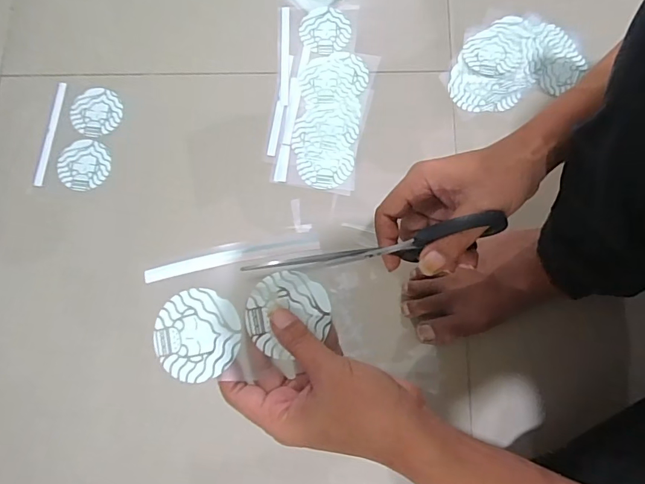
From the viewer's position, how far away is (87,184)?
551 millimetres

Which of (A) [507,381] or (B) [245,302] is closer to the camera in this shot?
(B) [245,302]

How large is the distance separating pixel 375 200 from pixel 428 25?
0.852 ft

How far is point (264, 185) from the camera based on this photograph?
546 mm

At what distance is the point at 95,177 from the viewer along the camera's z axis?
21.78 inches

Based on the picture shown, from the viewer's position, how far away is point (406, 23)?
0.60 metres

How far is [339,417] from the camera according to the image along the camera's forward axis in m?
0.30

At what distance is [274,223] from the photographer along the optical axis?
0.54 meters

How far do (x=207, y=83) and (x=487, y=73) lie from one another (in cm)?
36.4

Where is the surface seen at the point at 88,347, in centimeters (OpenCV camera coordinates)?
(-27.8, 12.6, 52.5)

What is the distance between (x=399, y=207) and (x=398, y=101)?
25.5 centimetres

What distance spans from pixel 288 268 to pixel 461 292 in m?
0.23

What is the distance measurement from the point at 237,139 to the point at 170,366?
1.053 ft

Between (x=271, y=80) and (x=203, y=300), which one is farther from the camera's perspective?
(x=271, y=80)

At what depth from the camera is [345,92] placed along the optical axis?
0.57 meters

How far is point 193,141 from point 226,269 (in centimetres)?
28.1

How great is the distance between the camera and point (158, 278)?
1.125 ft

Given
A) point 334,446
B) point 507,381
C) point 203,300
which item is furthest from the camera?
point 507,381

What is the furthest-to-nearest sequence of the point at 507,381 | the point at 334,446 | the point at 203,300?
the point at 507,381
the point at 203,300
the point at 334,446

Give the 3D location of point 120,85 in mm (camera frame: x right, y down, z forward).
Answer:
(-262, -204, 573)

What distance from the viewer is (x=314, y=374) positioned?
31.2cm

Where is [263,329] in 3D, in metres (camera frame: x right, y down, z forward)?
(-0.045, 0.068, 0.342)

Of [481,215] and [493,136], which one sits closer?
[481,215]
